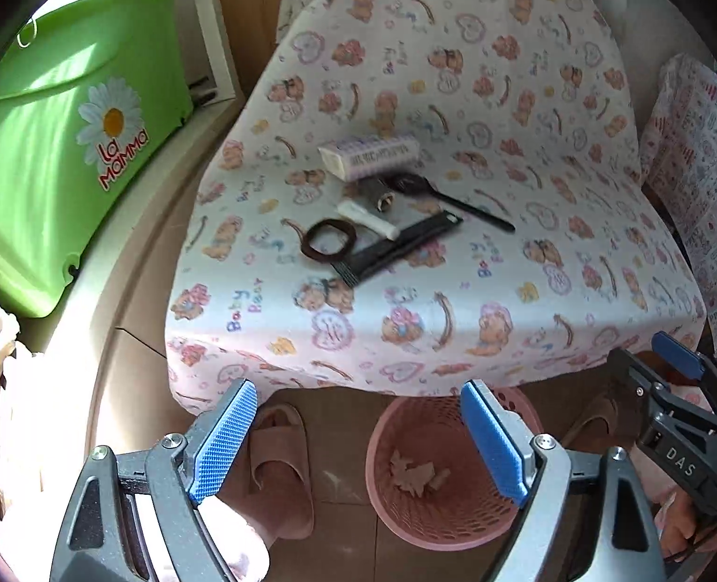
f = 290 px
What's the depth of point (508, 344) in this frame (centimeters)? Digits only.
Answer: 17
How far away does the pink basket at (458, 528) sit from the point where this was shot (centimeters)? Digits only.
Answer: 28
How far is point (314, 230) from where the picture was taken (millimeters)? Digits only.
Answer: 205
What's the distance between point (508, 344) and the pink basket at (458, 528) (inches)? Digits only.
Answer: 12
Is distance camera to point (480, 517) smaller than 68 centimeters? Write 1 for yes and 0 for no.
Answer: 1
